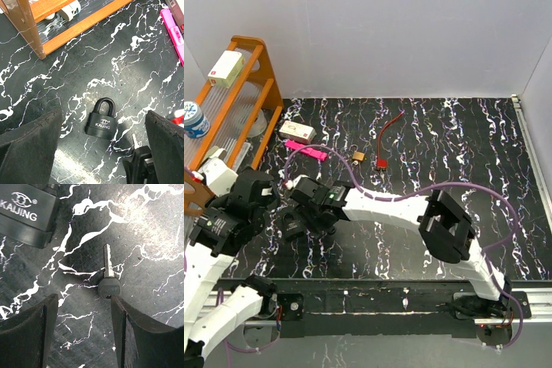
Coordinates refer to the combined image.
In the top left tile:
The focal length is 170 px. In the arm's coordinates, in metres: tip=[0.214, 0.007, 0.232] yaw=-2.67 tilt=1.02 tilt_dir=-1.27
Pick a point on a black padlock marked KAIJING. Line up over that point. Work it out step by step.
Black padlock marked KAIJING: at (101, 121)
Where the gripper would land: (77, 113)
Error right in the image ≈ 0.049 m
Error up in the image ≈ -0.017 m
Image right, in the arm's axes = (cos(yaw), sin(yaw)) = (cos(-2.67), sin(-2.67)) = (-0.891, -0.454)
Image up, in the arm's axes = (-sin(yaw), cos(yaw)) = (0.454, -0.891)
Move = error right × image right + error up × image up = 0.049 × (-0.891, -0.454) + (-0.017) × (0.454, -0.891) = (-0.051, -0.007) m
Goal = tip + move = (0.214, 0.007) + (-0.051, -0.007) = (0.163, 0.000) m
Distance to move = √((-0.051)² + (-0.007)²) = 0.051 m
Lined up to begin with (within 0.02 m)? 0.051 ≥ 0.02, so no
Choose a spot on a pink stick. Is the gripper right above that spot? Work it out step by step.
Pink stick: at (177, 36)
Where the gripper would land: (77, 113)
Error right in the image ≈ 0.251 m
Error up in the image ≈ 0.197 m
Image right, in the arm's axes = (cos(yaw), sin(yaw)) = (cos(-2.67), sin(-2.67)) = (-0.891, -0.454)
Image up, in the arm's axes = (-sin(yaw), cos(yaw)) = (0.454, -0.891)
Move = error right × image right + error up × image up = 0.251 × (-0.891, -0.454) + 0.197 × (0.454, -0.891) = (-0.134, -0.289) m
Goal = tip + move = (0.214, 0.007) + (-0.134, -0.289) = (0.080, -0.282) m
Distance to move = √((-0.134)² + (-0.289)²) = 0.319 m
Lined up (within 0.02 m)? 0.319 ≥ 0.02, so no
